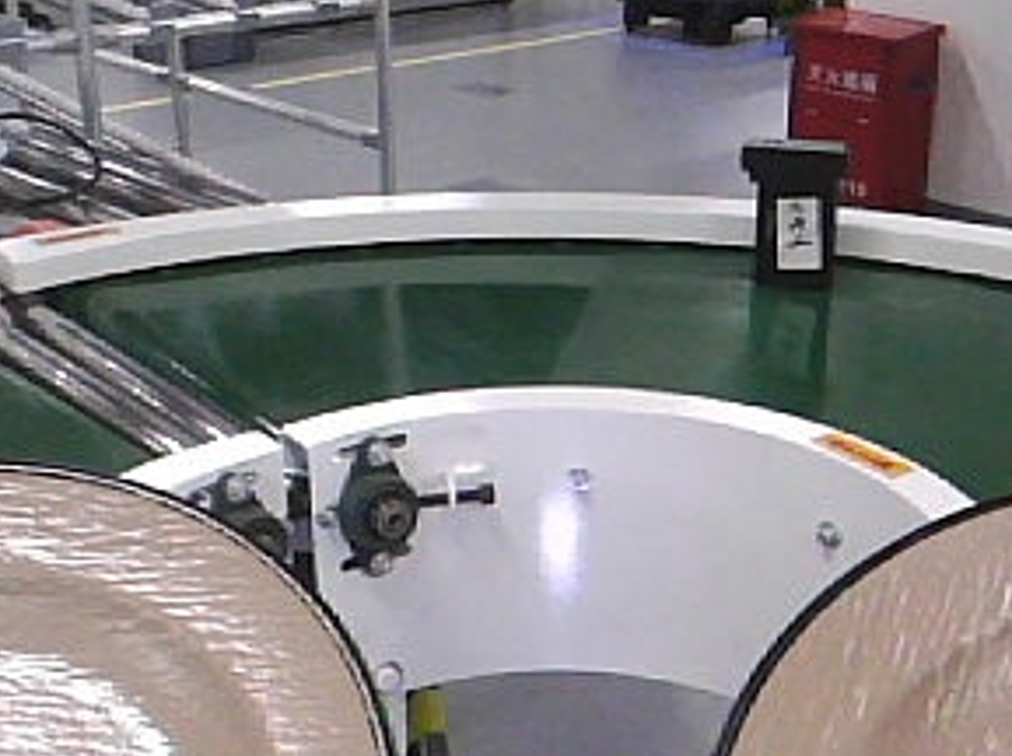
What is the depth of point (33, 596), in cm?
46.9
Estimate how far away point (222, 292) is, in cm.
170.0
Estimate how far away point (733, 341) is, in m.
1.504
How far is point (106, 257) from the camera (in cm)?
164.3
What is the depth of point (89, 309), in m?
1.615
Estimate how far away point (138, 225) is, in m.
1.685
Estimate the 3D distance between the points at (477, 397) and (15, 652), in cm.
83.7
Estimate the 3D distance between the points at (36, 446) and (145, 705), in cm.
92.7
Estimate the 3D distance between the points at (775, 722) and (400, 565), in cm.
88.9
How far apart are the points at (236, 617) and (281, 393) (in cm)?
96.5
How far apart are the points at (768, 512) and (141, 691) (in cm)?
83.8
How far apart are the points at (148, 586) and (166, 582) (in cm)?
0.5
